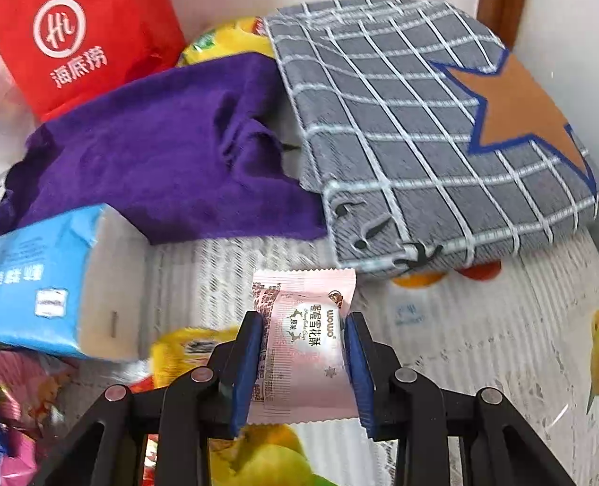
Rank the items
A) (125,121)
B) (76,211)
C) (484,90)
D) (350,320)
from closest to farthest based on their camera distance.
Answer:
(350,320) < (76,211) < (484,90) < (125,121)

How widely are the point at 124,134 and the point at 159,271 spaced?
18.8cm

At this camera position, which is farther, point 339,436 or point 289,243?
point 289,243

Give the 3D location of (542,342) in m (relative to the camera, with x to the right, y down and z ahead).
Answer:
(0.153, 0.062, 0.128)

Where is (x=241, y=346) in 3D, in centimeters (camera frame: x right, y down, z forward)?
(-1.9, 3.4, 9.0)

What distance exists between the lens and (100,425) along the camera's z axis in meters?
0.051

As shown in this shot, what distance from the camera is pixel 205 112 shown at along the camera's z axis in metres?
0.246

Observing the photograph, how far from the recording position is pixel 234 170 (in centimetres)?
17.0

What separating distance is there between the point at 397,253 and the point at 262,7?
1.263ft

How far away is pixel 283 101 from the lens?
24.4cm

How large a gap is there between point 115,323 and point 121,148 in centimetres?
20.0

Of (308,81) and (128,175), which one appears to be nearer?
(308,81)

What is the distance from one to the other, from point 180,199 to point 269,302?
8.6 centimetres

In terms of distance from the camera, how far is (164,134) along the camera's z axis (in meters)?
0.246

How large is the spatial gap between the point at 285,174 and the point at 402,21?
242 mm

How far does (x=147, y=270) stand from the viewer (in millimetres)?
180

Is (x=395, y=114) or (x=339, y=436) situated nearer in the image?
(x=339, y=436)

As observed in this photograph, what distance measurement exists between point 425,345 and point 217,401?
11.6 centimetres

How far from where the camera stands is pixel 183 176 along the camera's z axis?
0.686 feet

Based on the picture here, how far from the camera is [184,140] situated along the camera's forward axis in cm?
23.5

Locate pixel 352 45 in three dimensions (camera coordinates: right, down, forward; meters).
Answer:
(0.054, -0.207, 0.251)

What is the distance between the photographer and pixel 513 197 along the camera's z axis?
160 mm

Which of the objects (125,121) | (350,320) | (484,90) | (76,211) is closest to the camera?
(350,320)
